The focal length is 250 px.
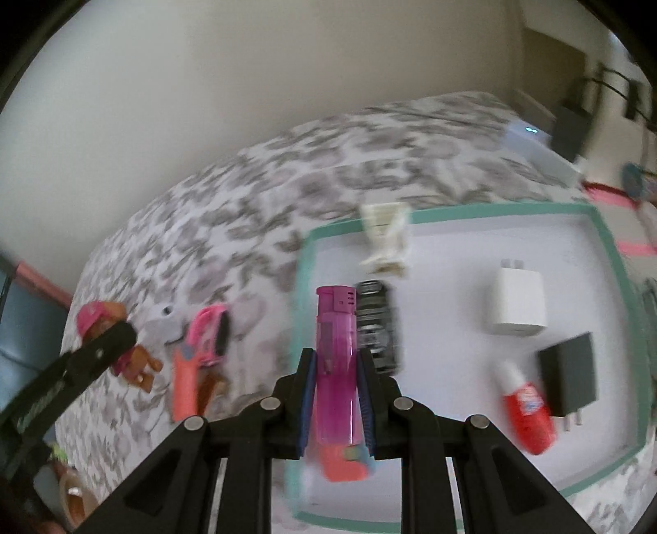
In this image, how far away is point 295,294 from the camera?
23.3 centimetres

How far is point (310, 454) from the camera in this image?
163 mm

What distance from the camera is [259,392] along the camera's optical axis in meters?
0.201

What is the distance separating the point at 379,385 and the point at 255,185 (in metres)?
0.338

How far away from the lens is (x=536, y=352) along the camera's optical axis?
0.141 m

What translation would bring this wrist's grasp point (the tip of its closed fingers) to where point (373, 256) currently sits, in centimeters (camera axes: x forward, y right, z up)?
(4.9, 2.8, 6.0)

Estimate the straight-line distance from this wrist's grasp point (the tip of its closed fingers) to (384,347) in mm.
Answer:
43

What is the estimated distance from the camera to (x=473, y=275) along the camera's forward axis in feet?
0.602

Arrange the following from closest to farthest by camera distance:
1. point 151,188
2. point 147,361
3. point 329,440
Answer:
1. point 329,440
2. point 147,361
3. point 151,188

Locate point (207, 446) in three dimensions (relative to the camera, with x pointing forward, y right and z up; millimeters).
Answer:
(58, -38, -47)

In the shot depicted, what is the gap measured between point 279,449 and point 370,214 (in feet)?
0.525

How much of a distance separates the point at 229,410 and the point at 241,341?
0.225 ft

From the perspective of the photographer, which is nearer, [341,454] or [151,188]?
[341,454]

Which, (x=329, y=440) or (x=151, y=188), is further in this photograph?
(x=151, y=188)

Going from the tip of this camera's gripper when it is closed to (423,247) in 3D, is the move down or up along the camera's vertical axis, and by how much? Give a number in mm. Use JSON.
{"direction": "up", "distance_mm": 73}

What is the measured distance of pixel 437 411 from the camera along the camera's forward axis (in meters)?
0.151

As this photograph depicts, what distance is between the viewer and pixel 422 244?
0.688ft

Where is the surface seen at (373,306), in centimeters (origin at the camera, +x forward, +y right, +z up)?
(17.3, 2.8, -1.2)

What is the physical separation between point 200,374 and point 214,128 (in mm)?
466

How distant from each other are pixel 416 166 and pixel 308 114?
10.99 inches

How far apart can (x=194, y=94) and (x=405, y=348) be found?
555 mm

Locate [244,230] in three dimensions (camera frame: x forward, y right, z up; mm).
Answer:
(297, -111, 73)

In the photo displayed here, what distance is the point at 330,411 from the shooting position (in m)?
0.109

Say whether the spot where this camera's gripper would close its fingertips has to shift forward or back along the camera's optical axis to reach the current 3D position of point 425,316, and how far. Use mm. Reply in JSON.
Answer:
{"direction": "forward", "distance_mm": 54}

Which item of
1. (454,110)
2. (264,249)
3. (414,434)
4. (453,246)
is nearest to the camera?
(414,434)

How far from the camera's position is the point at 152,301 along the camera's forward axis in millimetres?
311

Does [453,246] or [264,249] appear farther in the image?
[264,249]
